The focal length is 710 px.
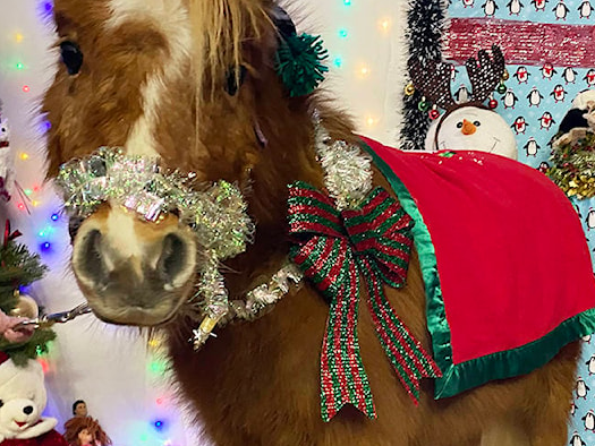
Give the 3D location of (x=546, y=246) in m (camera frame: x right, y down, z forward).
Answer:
(0.51, 0.05, 1.41)

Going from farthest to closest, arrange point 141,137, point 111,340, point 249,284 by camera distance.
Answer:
point 111,340, point 249,284, point 141,137

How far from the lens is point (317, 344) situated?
0.97 metres

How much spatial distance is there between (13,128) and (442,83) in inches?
51.7

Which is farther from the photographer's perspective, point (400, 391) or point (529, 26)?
point (529, 26)

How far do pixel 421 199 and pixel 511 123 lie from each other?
1.30 metres

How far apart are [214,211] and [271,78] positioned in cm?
21

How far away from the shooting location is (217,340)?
97 centimetres

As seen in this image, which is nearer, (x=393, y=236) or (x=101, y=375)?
(x=393, y=236)

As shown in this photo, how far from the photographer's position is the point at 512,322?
4.14 feet

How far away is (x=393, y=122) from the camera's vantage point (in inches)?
93.7

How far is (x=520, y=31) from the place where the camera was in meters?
2.28

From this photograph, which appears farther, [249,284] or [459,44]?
[459,44]

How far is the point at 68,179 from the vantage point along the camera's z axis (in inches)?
29.7

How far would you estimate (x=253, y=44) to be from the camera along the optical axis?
85 centimetres

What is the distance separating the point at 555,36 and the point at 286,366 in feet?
5.70

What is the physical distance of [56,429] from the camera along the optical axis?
1997mm

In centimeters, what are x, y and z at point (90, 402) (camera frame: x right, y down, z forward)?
(-63, 55, 219)

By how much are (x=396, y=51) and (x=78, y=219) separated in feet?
5.77

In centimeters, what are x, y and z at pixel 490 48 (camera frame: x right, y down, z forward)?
(63, -57, 230)

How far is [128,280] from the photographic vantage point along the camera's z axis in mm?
716

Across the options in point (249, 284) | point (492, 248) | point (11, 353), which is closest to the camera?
point (249, 284)

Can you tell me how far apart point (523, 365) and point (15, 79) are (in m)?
1.67
